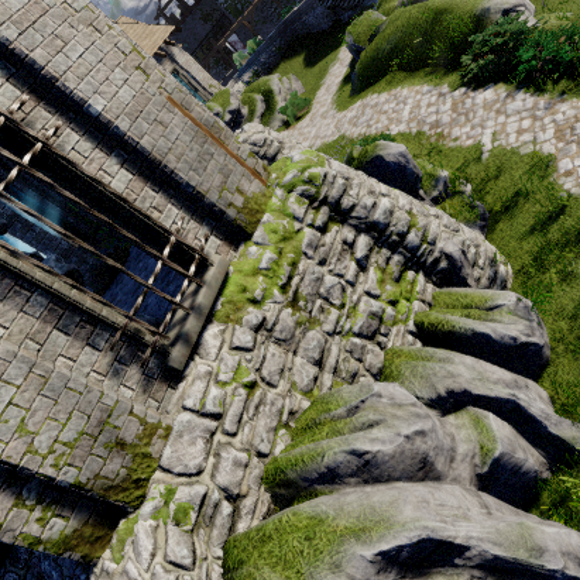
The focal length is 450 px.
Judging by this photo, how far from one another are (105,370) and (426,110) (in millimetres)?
13168

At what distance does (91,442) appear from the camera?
4848 mm

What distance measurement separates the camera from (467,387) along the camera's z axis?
22.1ft

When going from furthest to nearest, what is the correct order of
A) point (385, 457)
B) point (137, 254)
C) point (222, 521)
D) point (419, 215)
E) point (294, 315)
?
point (137, 254)
point (419, 215)
point (294, 315)
point (385, 457)
point (222, 521)

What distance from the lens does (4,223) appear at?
6.89m

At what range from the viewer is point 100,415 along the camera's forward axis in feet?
16.3

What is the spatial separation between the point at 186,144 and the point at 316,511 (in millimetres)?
4988

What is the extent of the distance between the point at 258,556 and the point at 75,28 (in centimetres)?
650

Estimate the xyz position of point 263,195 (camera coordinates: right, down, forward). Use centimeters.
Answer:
(-42, -154, 721)

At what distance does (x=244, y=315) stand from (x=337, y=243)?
2.16m

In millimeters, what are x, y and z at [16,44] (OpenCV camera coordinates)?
(-3123, -2817, 5112)

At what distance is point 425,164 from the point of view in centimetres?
1193

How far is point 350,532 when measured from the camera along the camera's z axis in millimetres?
4533

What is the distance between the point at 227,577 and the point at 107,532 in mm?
1364

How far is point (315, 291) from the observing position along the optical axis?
698 centimetres

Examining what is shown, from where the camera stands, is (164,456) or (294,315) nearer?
(164,456)

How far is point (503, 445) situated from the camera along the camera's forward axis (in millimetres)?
6193

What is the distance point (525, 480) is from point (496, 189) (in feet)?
23.2

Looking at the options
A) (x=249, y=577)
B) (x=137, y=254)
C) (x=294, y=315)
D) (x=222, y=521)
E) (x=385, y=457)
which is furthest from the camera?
(x=137, y=254)

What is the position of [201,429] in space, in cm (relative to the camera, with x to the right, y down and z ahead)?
(-104, 163, 545)

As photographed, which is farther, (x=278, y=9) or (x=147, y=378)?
(x=278, y=9)

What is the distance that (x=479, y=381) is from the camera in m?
6.77

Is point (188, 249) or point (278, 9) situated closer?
point (188, 249)
